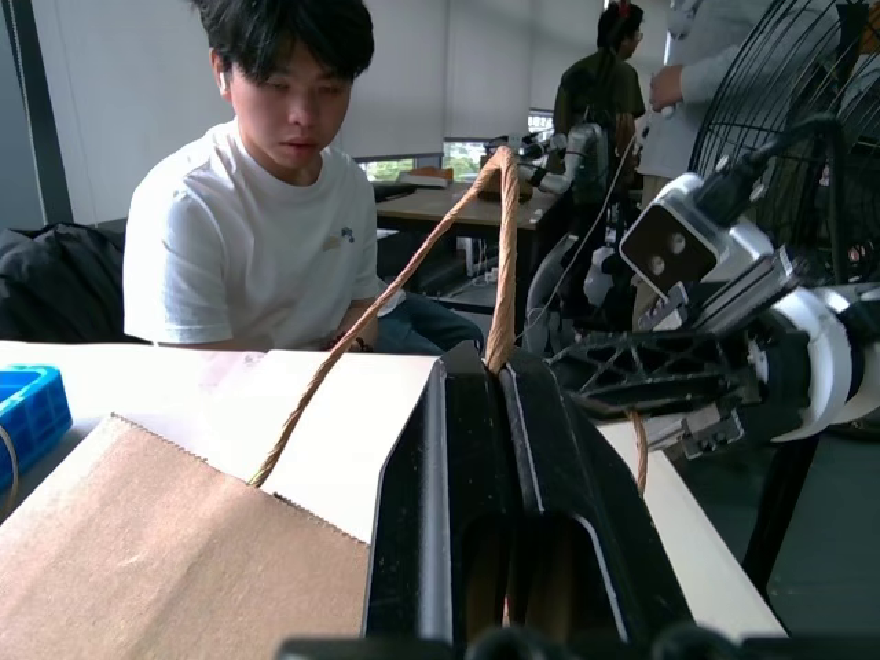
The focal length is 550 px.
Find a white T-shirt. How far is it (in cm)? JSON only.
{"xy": [239, 255], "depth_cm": 82.4}
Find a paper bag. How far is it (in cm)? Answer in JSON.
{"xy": [142, 553], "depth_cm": 11.7}
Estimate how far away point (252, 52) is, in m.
0.635
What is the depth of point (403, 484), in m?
0.065
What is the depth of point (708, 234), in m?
0.229
